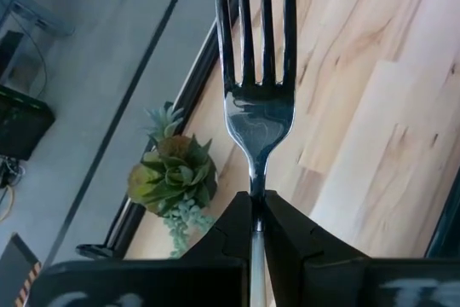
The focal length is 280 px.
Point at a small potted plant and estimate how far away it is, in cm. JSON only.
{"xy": [172, 180], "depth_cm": 28.9}
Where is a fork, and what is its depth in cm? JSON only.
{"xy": [259, 101], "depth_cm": 9.6}
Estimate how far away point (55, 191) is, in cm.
200.9
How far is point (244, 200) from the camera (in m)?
0.096
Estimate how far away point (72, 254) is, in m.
1.746
